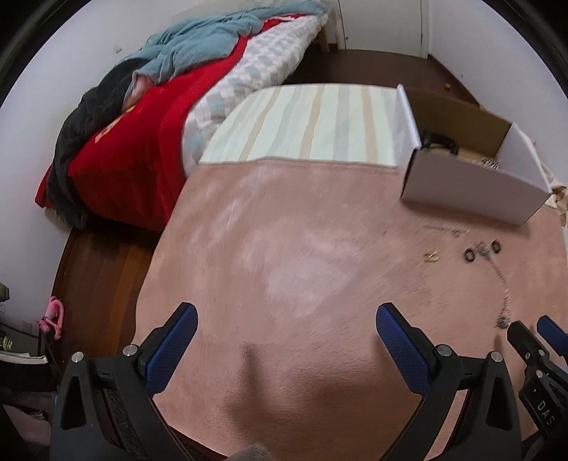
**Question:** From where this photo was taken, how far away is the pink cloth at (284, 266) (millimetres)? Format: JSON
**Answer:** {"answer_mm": 192}

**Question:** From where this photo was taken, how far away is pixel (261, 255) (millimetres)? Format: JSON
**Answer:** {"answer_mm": 201}

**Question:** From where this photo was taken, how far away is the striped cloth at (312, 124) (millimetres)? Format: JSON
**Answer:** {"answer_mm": 272}

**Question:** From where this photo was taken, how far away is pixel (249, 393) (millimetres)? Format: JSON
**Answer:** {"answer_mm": 148}

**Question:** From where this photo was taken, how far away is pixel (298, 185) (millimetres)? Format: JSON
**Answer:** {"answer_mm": 229}

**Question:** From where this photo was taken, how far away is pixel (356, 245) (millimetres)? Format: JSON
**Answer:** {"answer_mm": 187}

